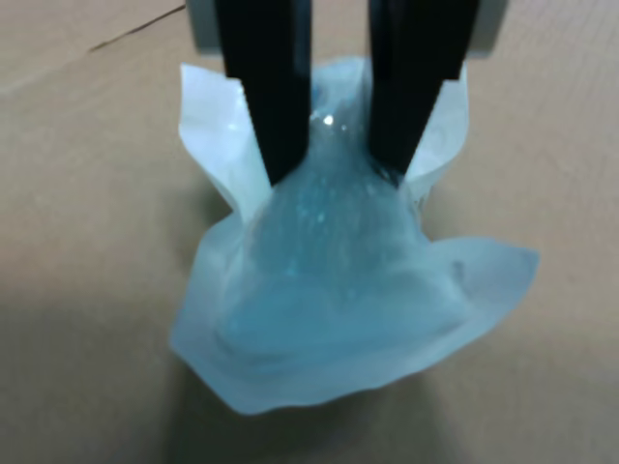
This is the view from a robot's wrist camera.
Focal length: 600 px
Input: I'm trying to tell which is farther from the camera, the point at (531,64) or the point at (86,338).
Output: the point at (531,64)
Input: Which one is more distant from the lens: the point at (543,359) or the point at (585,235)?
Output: the point at (585,235)
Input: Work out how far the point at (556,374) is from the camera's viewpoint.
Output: 13.0 centimetres
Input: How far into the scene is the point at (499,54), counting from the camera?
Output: 23.5 centimetres
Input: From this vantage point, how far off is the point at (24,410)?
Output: 10.5 centimetres
